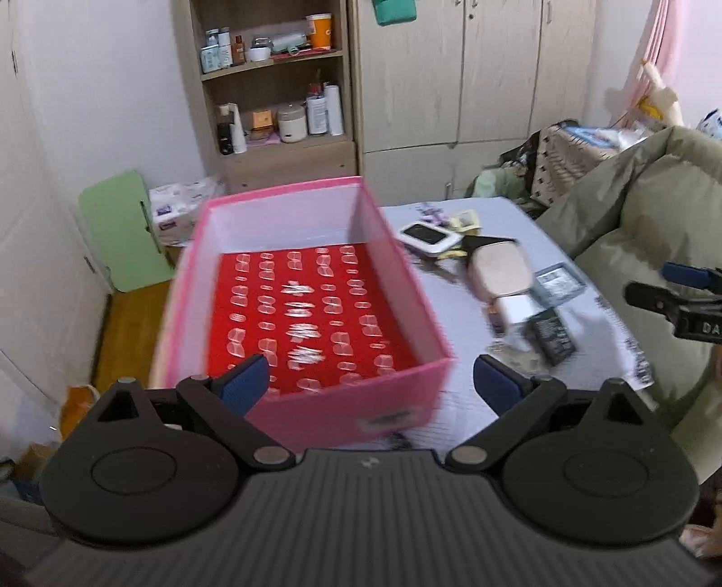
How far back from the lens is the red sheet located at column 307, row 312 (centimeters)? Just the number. 35.8
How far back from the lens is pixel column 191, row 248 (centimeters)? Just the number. 30.4
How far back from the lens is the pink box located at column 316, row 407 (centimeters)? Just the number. 20.0
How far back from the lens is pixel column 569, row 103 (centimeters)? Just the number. 115.7
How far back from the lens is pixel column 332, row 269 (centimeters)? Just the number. 41.5
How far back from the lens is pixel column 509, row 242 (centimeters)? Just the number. 44.3
